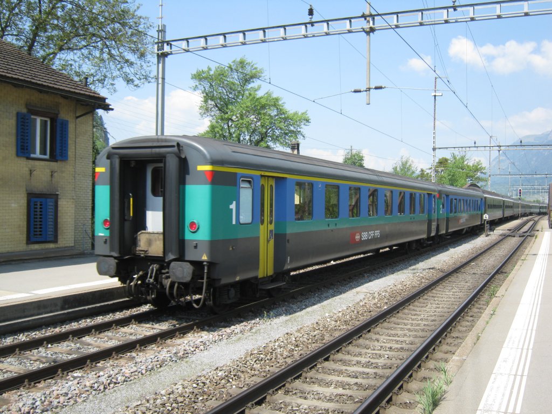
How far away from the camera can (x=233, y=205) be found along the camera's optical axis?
8203mm

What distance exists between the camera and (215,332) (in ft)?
25.8

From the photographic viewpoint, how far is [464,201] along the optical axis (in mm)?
28875

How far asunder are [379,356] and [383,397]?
167cm

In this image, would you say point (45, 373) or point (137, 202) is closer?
point (45, 373)

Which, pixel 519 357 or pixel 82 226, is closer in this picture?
pixel 519 357

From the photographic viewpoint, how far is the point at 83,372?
237 inches

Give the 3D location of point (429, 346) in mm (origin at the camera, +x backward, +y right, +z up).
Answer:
(-7039, 2185, -1993)

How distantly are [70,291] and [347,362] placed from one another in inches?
222

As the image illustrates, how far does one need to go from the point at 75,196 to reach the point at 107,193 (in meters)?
8.55

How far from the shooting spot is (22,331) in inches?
307

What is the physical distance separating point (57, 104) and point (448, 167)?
64.8 metres

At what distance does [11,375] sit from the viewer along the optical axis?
590 centimetres

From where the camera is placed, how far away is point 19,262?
1354cm

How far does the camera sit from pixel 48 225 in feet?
49.9

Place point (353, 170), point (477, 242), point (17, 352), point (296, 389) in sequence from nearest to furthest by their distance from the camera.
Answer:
point (296, 389), point (17, 352), point (353, 170), point (477, 242)

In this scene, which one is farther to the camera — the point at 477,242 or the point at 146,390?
the point at 477,242

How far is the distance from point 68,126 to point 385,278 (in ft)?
36.3

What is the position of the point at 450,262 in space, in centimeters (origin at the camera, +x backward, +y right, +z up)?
(-1764, 625, -199)

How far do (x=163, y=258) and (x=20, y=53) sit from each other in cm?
1191

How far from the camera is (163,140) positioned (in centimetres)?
814

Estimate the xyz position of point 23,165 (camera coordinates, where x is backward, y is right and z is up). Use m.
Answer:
(-14.45, -7.37, 1.21)

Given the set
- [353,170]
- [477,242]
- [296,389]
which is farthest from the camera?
[477,242]
